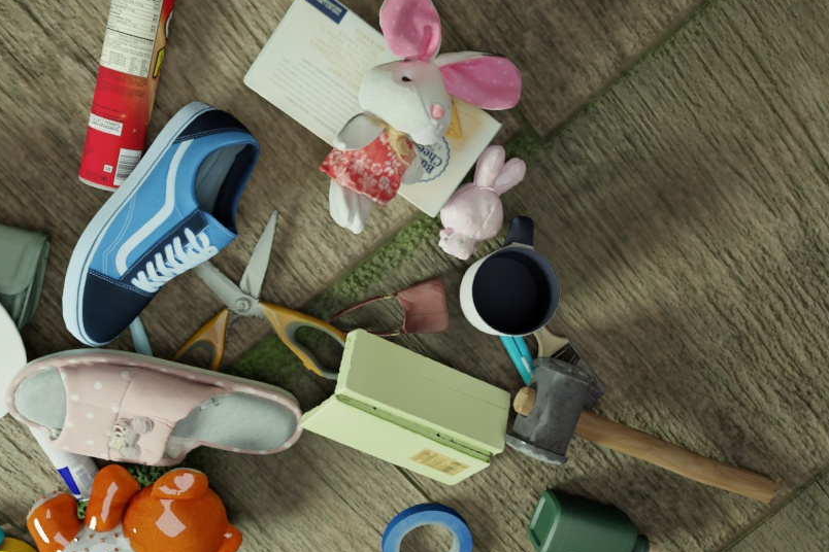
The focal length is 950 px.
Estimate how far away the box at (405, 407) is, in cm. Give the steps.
Opposite edges: (336, 378), (504, 448)
Physical size across the line of sight ≈ 17.6 cm
Size in pixels = sqrt((504 - 336)^2 + (448 - 378)^2) = 182 px
Depth = focal length * physical size / size in pixels = 950 * 17.6 / 182 = 91.9 cm
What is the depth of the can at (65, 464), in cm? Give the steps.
Opposite edges: (41, 427), (87, 499)
Physical size across the line of sight ≈ 8.3 cm
Size in pixels = sqrt((87 - 41)^2 + (499 - 427)^2) = 85 px
Depth = focal length * physical size / size in pixels = 950 * 8.3 / 85 = 92.8 cm
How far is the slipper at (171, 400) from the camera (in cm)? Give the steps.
Opposite edges: (9, 385), (299, 438)
Physical size across the line of sight ≈ 27.3 cm
Size in pixels = sqrt((299 - 9)^2 + (438 - 385)^2) = 295 px
Depth = focal length * physical size / size in pixels = 950 * 27.3 / 295 = 87.9 cm
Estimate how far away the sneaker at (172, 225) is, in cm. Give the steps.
Opposite edges: (243, 125), (75, 339)
Physical size across the line of sight ≈ 23.5 cm
Size in pixels = sqrt((243 - 75)^2 + (339 - 125)^2) = 272 px
Depth = focal length * physical size / size in pixels = 950 * 23.5 / 272 = 82.1 cm
